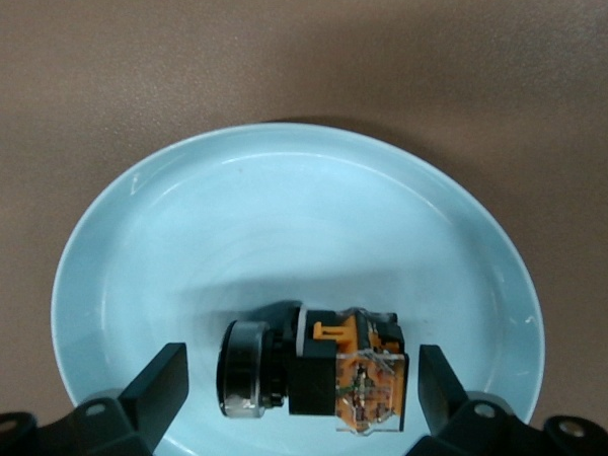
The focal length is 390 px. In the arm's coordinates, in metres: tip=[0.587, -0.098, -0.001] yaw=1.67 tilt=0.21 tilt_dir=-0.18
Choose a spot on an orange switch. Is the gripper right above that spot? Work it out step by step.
Orange switch: at (334, 375)
Spot straight below the gripper: (302, 365)
Error right in the picture ≈ 0.015 m
Error up in the picture ≈ 0.018 m (measured parallel to the ground, though from here the point appears below the landing spot)
Picture right, in the arm's axes = (cos(yaw), sin(yaw)) = (cos(1.67), sin(1.67)) = (-0.099, 0.995)
Picture up, in the arm's axes = (-sin(yaw), cos(yaw)) = (-0.995, -0.099)
Move = error right × picture right + error up × picture up = 0.015 × (-0.099, 0.995) + 0.018 × (-0.995, -0.099) = (-0.019, 0.013) m
New position = tip + move = (0.587, -0.098) + (-0.019, 0.013) = (0.568, -0.085) m
Length of the move = √((-0.019)² + 0.013²) = 0.023 m
Lined up (within 0.02 m)? 0.023 ≥ 0.02, so no
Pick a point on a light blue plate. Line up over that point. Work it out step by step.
Light blue plate: at (304, 204)
Spot straight below the gripper: (302, 365)
Error right in the picture ≈ 0.004 m
Error up in the picture ≈ 0.071 m
Picture right, in the arm's axes = (cos(yaw), sin(yaw)) = (cos(1.67), sin(1.67)) = (-0.099, 0.995)
Picture up, in the arm's axes = (-sin(yaw), cos(yaw)) = (-0.995, -0.099)
Move = error right × picture right + error up × picture up = 0.004 × (-0.099, 0.995) + 0.071 × (-0.995, -0.099) = (-0.071, -0.003) m
New position = tip + move = (0.587, -0.098) + (-0.071, -0.003) = (0.516, -0.101) m
Length of the move = √((-0.071)² + (-0.003)²) = 0.071 m
Lined up to begin with (within 0.02 m)? 0.071 ≥ 0.02, so no
